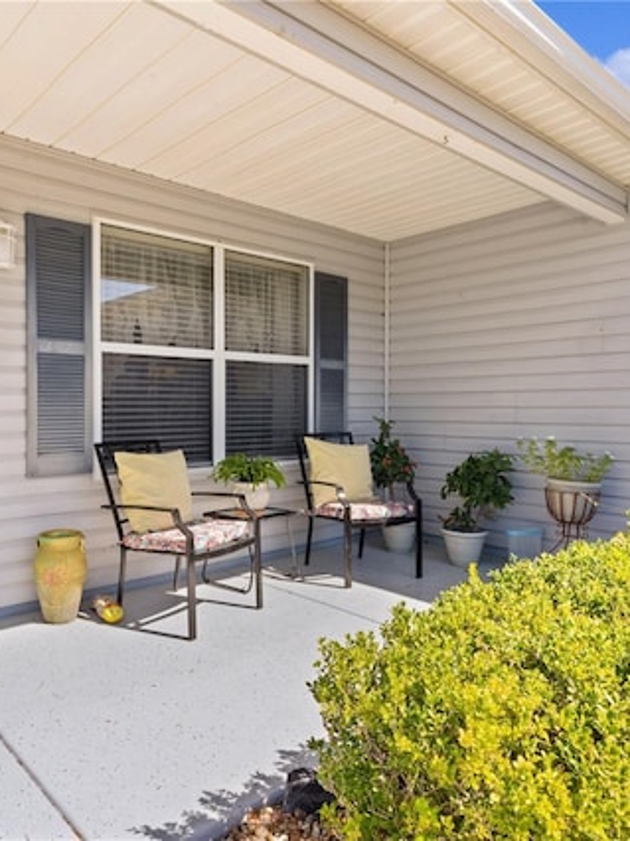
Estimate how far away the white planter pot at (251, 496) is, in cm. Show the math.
Endpoints: (232, 490), (272, 490)
Actual size ≈ 26.1 cm
Size in the image = 272 - 232 = 40 px
Focal length ≈ 620 px
Distance = focal length · actual size / size in the image = 620 · 26.1 / 40 = 404.6 cm
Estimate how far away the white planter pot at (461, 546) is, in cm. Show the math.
Endpoints: (441, 534), (486, 534)
Actual size ≈ 34.0 cm
Size in the image = 486 - 441 = 45 px
Distance = focal length · actual size / size in the image = 620 · 34.0 / 45 = 468.4 cm
